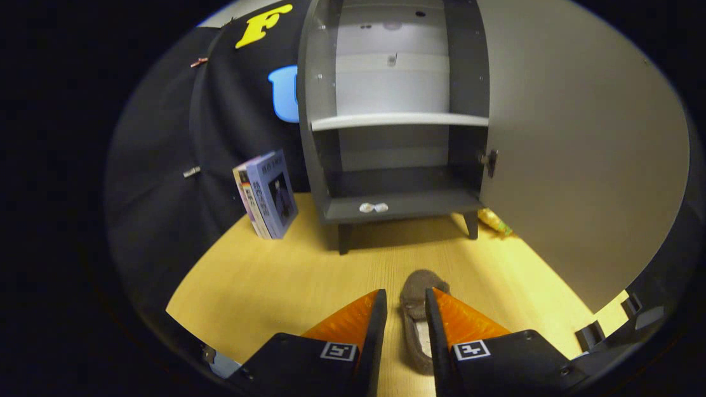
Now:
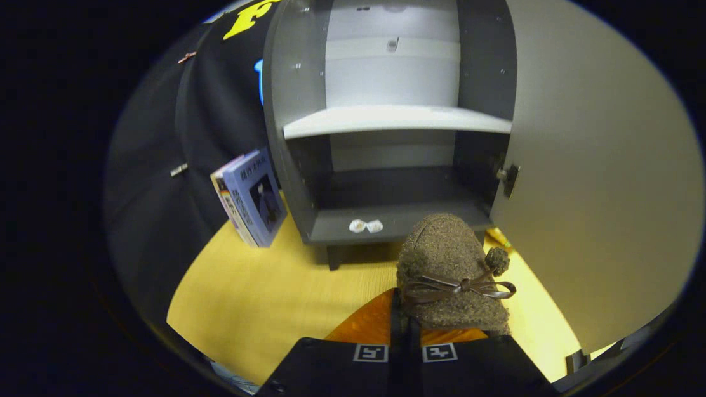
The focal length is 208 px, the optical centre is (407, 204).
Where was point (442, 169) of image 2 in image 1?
[438, 167]
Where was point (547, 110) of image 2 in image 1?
[513, 103]
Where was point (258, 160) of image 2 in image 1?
[275, 159]
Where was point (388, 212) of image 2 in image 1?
[392, 197]
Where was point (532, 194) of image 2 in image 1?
[510, 171]
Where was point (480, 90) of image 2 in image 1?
[466, 95]
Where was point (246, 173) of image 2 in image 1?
[266, 168]
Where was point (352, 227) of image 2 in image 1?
[361, 209]
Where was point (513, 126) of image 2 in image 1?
[490, 119]
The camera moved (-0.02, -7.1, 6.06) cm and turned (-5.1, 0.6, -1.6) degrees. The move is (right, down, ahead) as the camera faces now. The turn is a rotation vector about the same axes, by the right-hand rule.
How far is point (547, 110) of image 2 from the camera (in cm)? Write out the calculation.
Same point in image 1: (513, 103)
Lens distortion: too large to triangulate
Estimated depth ≈ 18.9 cm
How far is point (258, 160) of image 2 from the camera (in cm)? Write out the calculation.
Same point in image 1: (275, 159)
Lens distortion: too large to triangulate
Estimated depth ≈ 39.9 cm
